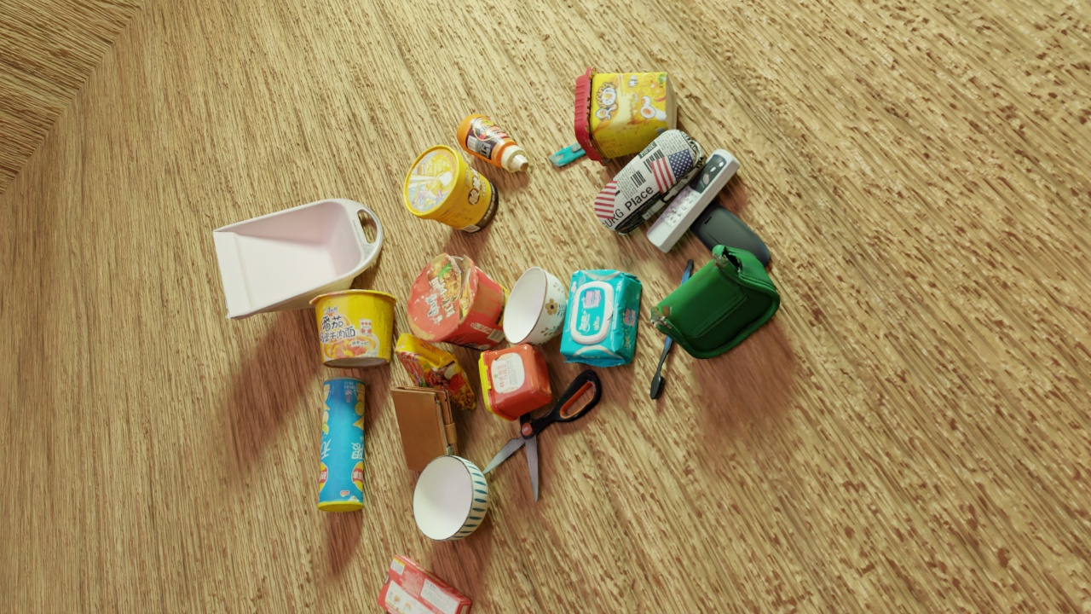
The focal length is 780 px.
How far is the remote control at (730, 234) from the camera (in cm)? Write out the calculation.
Opposite edges: (700, 214), (764, 266)
Real size across the line of sight ≈ 10.3 cm
Apparent size = √((764 − 700)² + (266 − 214)²) = 82 px
Distance = focal length × real size ÷ apparent size = 780 × 10.3 ÷ 82 = 98.0 cm
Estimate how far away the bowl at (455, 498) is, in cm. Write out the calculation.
Opposite edges: (450, 455), (450, 541)
Real size across the line of sight ≈ 12.0 cm
Apparent size = 541 − 455 = 86 px
Distance = focal length × real size ÷ apparent size = 780 × 12.0 ÷ 86 = 108.8 cm
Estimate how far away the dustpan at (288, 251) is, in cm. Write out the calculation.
Opposite edges: (220, 277), (383, 234)
Real size across the line of sight ≈ 30.2 cm
Apparent size = √((383 − 220)² + (277 − 234)²) = 169 px
Distance = focal length × real size ÷ apparent size = 780 × 30.2 ÷ 169 = 139.4 cm
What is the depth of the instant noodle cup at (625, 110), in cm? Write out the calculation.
Opposite edges: (574, 116), (676, 116)
Real size across the line of sight ≈ 14.1 cm
Apparent size = 676 − 574 = 102 px
Distance = focal length × real size ÷ apparent size = 780 × 14.1 ÷ 102 = 107.8 cm
